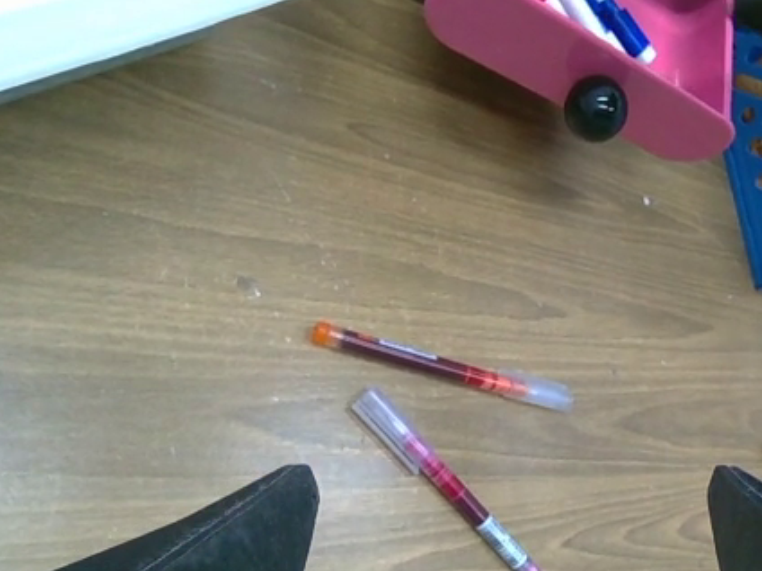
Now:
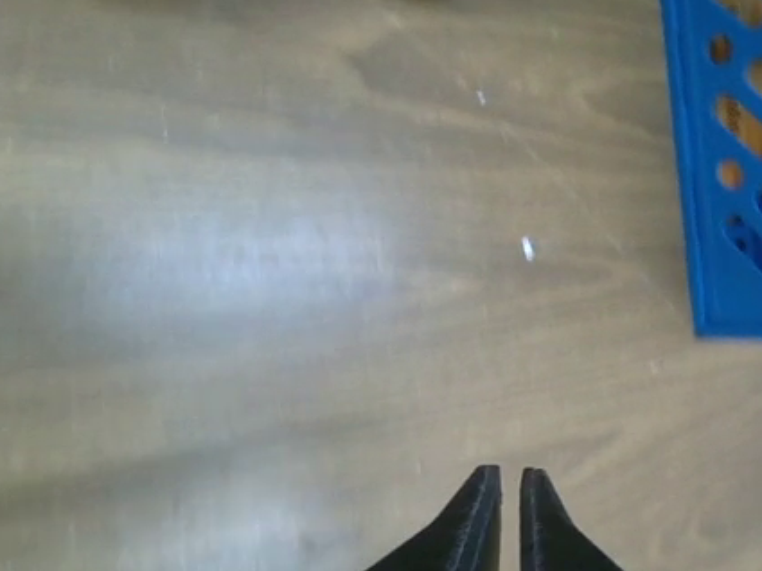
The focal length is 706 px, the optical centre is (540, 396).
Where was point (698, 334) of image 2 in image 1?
[757, 287]
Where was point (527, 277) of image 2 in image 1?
[646, 214]
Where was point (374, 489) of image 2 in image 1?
[569, 292]
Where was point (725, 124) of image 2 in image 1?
[757, 154]
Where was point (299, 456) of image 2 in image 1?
[533, 258]
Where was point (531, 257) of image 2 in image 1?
[648, 205]
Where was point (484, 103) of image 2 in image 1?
hidden
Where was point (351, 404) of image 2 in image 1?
[558, 243]
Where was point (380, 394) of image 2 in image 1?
[572, 244]
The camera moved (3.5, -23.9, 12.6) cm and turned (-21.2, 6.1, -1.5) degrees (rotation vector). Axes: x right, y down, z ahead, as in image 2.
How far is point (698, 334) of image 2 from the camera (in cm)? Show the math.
Match in image 1: (757, 287)
Lens distortion: small
Corrected for the turn = (757, 287) rotated by (21.2, -6.1, 1.5) degrees = (707, 2)
Parallax in y = 2 - 334 = -332 px
Pixels from centre = 2 - 396 = -394 px
Depth = (focal length * move down - pixels from centre * move ahead) / parallax = (706 * (-23.9) - (-394) * 12.6) / (-332) = (-16873.4 - (-4964.4)) / (-332) = -11909 / (-332) = 35.9 cm
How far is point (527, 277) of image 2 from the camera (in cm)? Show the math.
Match in image 1: (646, 214)
Lens distortion: small
Corrected for the turn = (646, 214) rotated by (21.2, -6.1, 1.5) degrees = (591, -103)
Parallax in y = -103 - 277 = -380 px
Pixels from centre = -103 - 396 = -499 px
Depth = (focal length * move down - pixels from centre * move ahead) / parallax = (706 * (-23.9) - (-499) * 12.6) / (-380) = (-16873.4 - (-6287.4)) / (-380) = -10586 / (-380) = 27.9 cm
